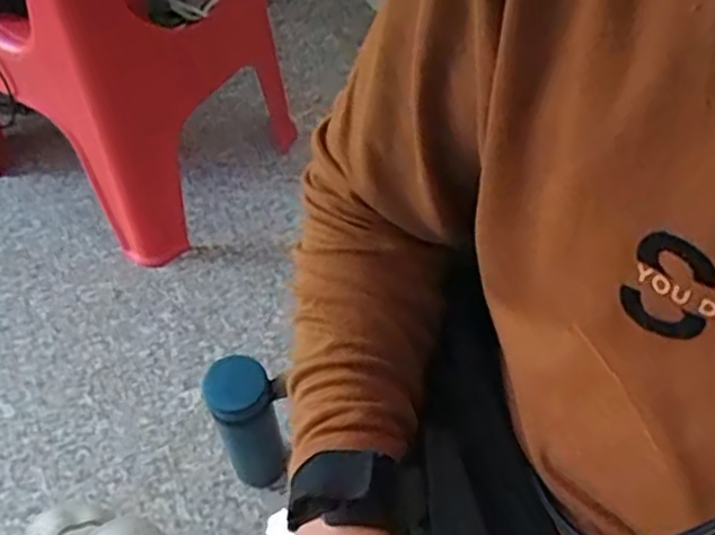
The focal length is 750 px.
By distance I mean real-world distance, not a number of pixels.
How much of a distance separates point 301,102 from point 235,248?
322 mm

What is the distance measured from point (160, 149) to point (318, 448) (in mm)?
853

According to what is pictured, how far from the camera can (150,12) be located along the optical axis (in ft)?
4.372

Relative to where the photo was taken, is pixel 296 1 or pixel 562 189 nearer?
pixel 562 189

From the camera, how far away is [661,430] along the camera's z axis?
0.925 ft

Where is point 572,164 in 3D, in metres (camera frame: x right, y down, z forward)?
(0.072, -0.035, 0.254)

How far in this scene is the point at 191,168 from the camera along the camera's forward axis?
115.3 centimetres

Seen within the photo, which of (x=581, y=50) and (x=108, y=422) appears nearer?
(x=581, y=50)

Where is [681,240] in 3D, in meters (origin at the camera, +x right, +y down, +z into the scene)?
(0.104, -0.009, 0.242)

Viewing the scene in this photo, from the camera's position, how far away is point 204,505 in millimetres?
884

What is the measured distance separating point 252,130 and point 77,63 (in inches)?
13.79

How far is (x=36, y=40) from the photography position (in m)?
0.859

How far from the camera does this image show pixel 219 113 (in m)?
1.217

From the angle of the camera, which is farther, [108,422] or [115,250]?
[115,250]

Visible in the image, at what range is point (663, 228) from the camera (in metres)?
0.242

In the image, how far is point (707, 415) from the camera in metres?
0.267

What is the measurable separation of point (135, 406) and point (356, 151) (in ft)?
2.283

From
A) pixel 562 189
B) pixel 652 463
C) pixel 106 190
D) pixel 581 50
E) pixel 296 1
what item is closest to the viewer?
pixel 581 50

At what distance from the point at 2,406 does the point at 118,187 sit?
33.9 centimetres

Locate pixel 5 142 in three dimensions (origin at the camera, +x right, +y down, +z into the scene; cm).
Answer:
(-57.4, -20.3, 122.5)

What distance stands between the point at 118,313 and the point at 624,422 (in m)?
0.854

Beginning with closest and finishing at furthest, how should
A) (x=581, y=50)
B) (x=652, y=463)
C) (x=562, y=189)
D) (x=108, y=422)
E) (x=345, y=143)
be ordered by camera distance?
(x=581, y=50) < (x=562, y=189) < (x=652, y=463) < (x=345, y=143) < (x=108, y=422)

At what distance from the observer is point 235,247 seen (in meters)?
1.092
